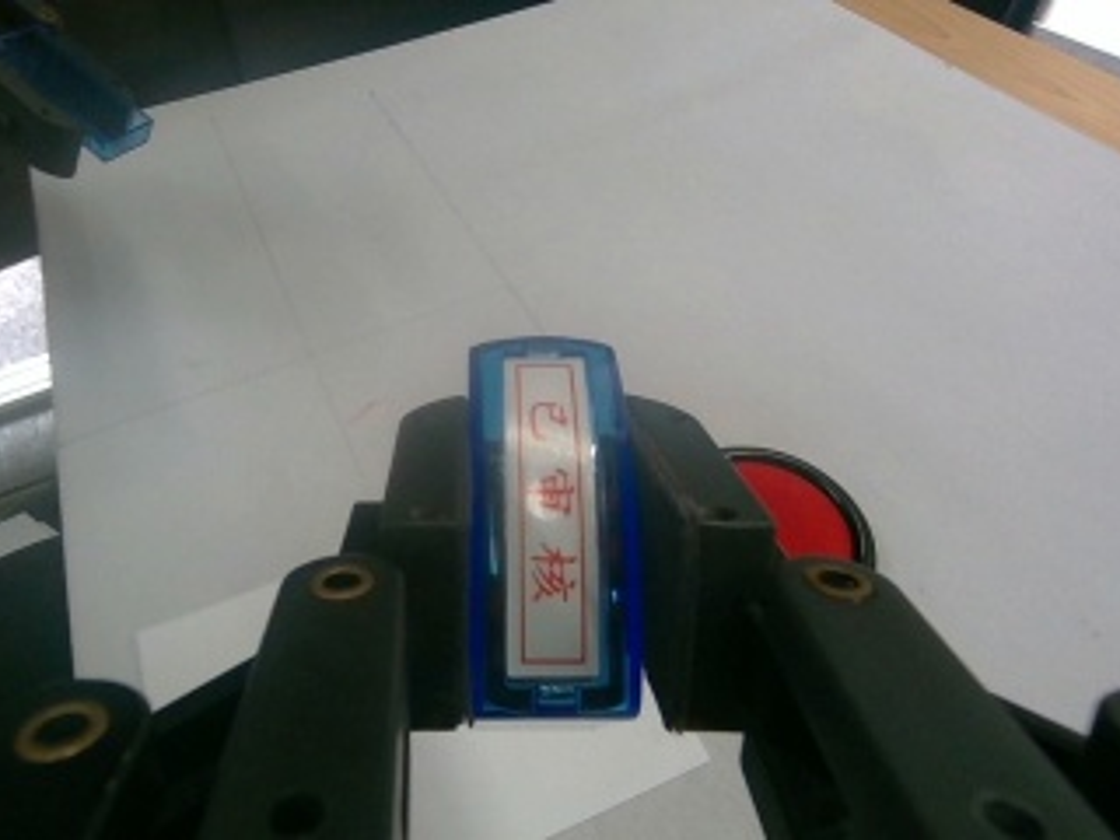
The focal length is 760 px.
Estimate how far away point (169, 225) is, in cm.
38.8
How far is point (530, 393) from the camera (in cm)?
9.6
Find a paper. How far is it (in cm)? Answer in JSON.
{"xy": [509, 782], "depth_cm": 21.0}
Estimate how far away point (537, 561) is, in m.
0.088
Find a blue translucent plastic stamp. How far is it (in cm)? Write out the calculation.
Pixel: (554, 586)
Edge pixels: (553, 341), (557, 715)
Size in pixels = sqrt((557 - 553)^2 + (715 - 341)^2) = 374 px
True size ≈ 4.7 cm
Depth = focal length * true size / size in pixels = 760 * 4.7 / 374 = 9.6 cm
